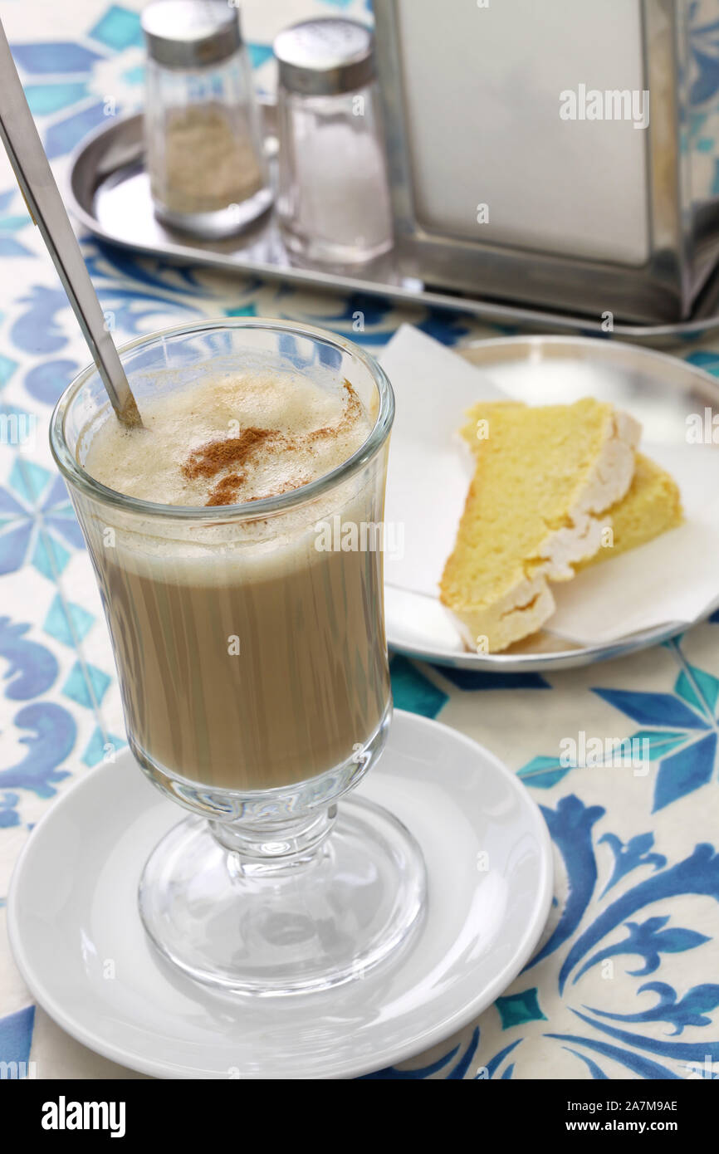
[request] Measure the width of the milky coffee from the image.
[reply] About 6.6 cm, judging by the image.
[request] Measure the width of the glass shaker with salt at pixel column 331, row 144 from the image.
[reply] About 3.9 cm, judging by the image.
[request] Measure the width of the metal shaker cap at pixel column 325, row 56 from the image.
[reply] About 3.6 cm, judging by the image.
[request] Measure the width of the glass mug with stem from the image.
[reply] About 6.4 cm, judging by the image.
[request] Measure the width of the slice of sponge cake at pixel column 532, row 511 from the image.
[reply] About 4.4 cm, judging by the image.
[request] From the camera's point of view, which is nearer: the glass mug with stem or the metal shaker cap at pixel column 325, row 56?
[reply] The nearer one is the glass mug with stem.
